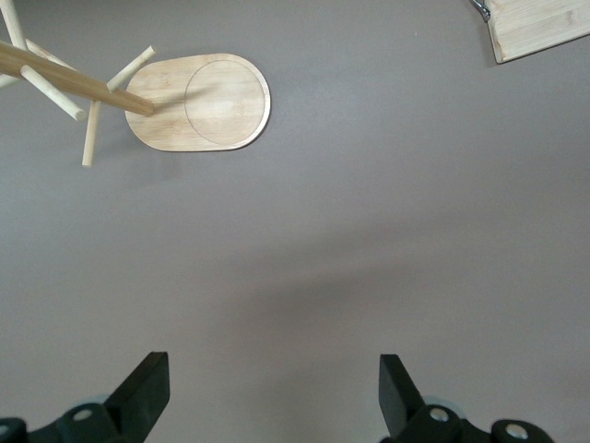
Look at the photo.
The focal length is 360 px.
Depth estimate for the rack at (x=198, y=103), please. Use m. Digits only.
0.525

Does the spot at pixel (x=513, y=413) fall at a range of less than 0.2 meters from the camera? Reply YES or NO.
NO

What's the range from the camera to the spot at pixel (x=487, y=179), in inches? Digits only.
20.9

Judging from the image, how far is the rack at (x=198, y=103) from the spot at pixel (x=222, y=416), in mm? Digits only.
519

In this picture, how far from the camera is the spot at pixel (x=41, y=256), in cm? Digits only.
58.1

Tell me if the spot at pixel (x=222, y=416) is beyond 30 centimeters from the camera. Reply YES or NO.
YES

